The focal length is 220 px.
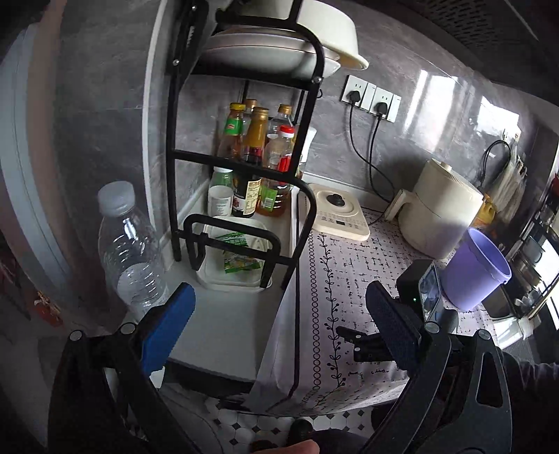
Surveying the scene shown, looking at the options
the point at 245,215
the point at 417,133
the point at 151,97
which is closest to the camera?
the point at 151,97

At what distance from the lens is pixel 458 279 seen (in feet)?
1.261

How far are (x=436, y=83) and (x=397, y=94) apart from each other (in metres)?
0.167

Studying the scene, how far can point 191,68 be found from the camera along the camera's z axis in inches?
4.98

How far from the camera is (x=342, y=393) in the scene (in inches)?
9.68

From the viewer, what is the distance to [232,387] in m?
0.254

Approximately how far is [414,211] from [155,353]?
0.668m

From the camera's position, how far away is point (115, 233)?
0.432 ft

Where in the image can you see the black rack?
(240, 161)

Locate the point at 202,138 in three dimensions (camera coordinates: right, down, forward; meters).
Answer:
(-0.151, -0.171, 0.386)

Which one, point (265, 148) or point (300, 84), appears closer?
point (300, 84)

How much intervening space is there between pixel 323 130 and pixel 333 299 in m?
0.470

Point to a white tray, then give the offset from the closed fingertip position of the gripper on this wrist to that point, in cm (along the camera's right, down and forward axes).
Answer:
[213, 270], offset (-10.8, 4.4, 21.3)

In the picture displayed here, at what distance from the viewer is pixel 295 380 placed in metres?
0.238

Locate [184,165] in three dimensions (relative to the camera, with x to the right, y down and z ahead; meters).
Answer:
(-0.165, -0.103, 0.341)

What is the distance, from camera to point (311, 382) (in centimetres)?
23.8

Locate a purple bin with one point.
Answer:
(476, 269)

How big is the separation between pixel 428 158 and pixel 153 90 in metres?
0.780

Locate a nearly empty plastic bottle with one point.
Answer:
(129, 244)

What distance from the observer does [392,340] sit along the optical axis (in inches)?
3.06

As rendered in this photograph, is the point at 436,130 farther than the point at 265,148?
Yes
